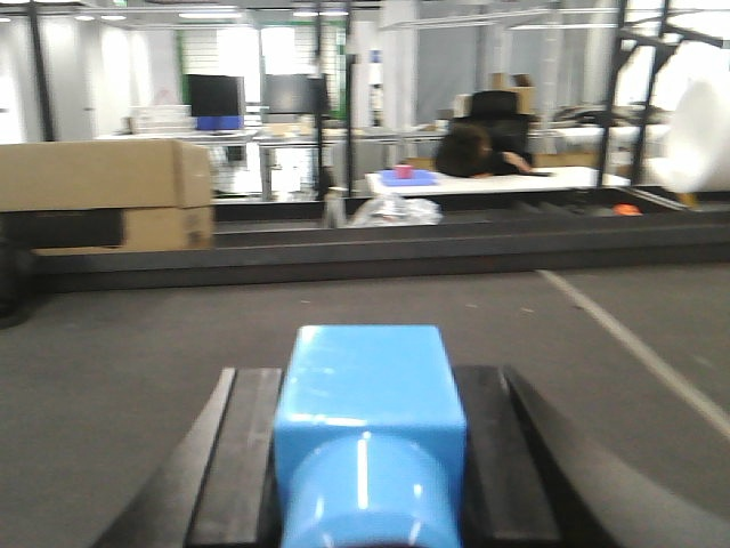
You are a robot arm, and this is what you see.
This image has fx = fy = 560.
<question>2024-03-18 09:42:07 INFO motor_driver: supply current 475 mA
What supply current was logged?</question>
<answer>475 mA</answer>
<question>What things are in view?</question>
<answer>Light-blue object, dark gripper fingers, cardboard boxes, clear plastic bag, monitors, desks</answer>
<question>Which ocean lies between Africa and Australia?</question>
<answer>The Indian Ocean lies between Africa and Australia.</answer>
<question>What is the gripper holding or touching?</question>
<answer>A light-blue object</answer>
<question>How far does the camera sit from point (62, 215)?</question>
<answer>107.4 centimeters</answer>
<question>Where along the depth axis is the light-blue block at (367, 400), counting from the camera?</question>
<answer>8.8 centimeters</answer>
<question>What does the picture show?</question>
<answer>A gripper with a light-blue object between its dark fingers is over a dark grey surface, with a bright room of desks and monitors behind.</answer>
